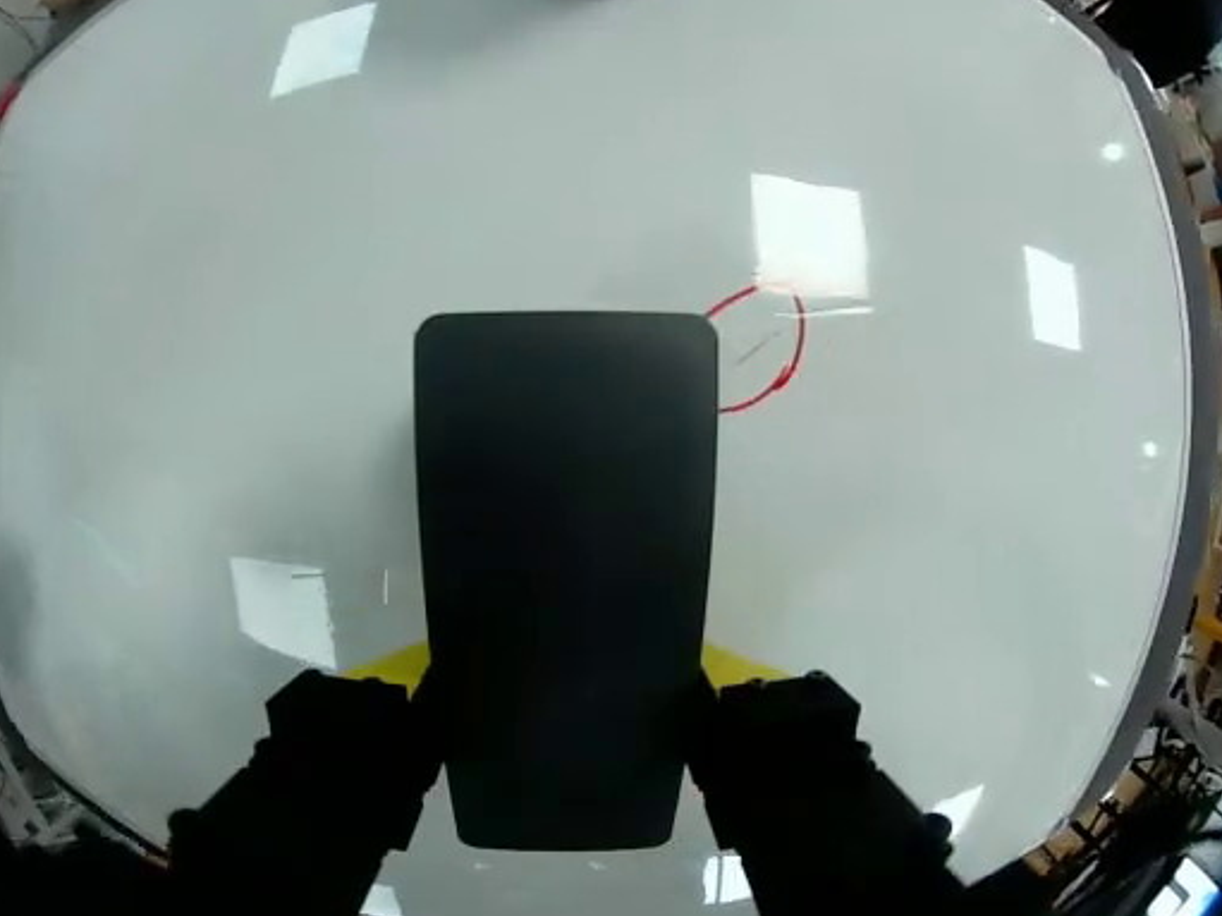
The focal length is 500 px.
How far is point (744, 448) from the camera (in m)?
0.13
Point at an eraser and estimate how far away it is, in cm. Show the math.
Pixel: (567, 575)
Edges: (424, 581), (709, 581)
Size in pixels = 709 - 424 = 285 px
Actual size ~ 4.9 cm
Depth = focal length * actual size / size in pixels = 500 * 4.9 / 285 = 8.6 cm
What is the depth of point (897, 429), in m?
0.13
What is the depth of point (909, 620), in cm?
13.6
